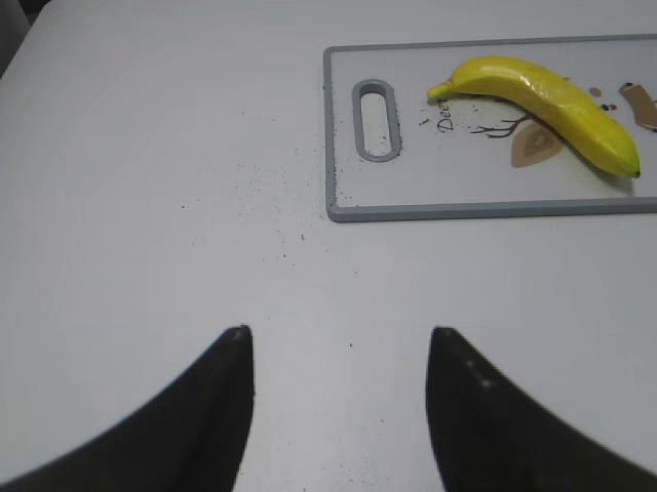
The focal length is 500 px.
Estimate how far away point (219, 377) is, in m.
0.092
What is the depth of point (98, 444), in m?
0.072
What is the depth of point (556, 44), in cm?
52.3
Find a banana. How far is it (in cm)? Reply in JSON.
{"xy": [518, 81], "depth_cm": 44.9}
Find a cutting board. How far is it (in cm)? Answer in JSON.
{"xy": [421, 159], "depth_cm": 44.2}
